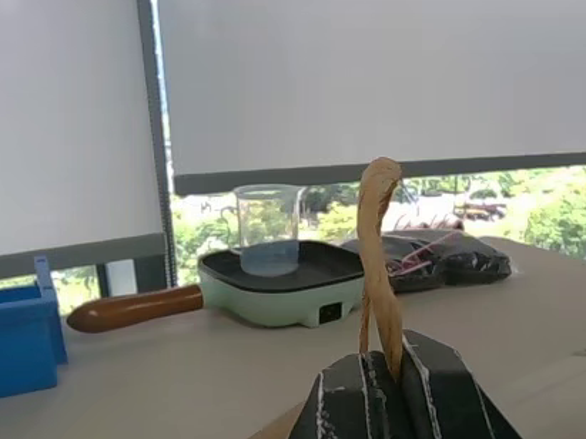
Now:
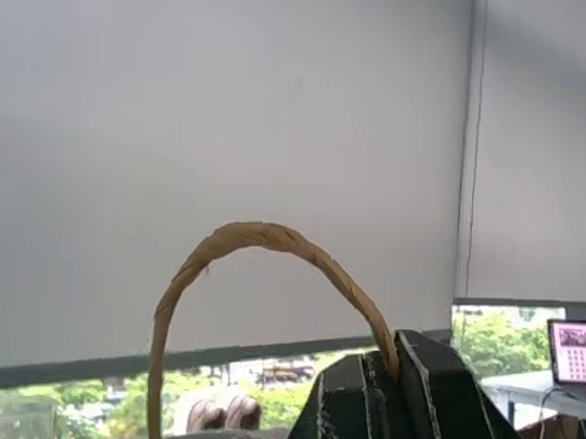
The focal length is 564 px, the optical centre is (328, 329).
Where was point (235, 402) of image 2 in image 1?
[438, 218]
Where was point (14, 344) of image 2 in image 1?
[257, 148]
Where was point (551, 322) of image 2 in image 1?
out of view
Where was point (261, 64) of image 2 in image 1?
out of view
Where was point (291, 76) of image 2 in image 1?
out of view
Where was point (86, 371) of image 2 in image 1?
[313, 176]
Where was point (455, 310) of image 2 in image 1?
out of view
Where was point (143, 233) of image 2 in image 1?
[363, 38]
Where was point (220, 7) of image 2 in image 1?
out of view
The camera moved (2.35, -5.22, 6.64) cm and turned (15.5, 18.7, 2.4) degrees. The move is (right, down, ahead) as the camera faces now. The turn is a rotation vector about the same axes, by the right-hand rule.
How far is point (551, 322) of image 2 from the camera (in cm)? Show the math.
Match in image 1: out of view, so can't triangulate
Depth ≈ 134.2 cm
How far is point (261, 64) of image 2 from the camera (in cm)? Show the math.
Match in image 1: out of view, so can't triangulate
Depth ≈ 89.3 cm
